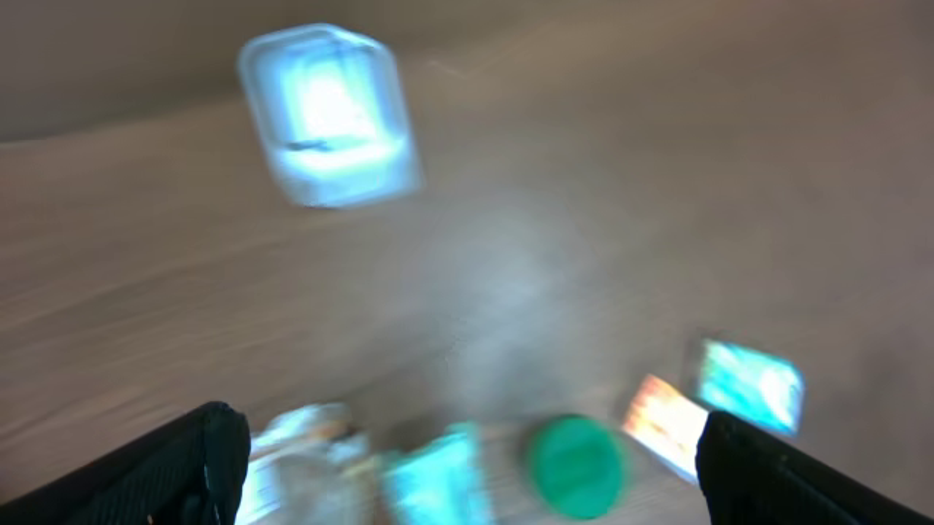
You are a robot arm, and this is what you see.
Operator: What's the z-distance of the green lid at pixel (578, 461) from the camera?
[A] 144 centimetres
[B] 32 centimetres
[C] 52 centimetres
[D] 87 centimetres
Robot: [B] 32 centimetres
Operator: which direction should the robot hand go, and how much, to face the green lid at pixel (578, 461) straight on
[A] left: 7 centimetres, down: 18 centimetres
[B] right: 7 centimetres, down: 18 centimetres
[C] right: 7 centimetres, up: 18 centimetres
[D] left: 7 centimetres, up: 18 centimetres
Robot: [B] right: 7 centimetres, down: 18 centimetres
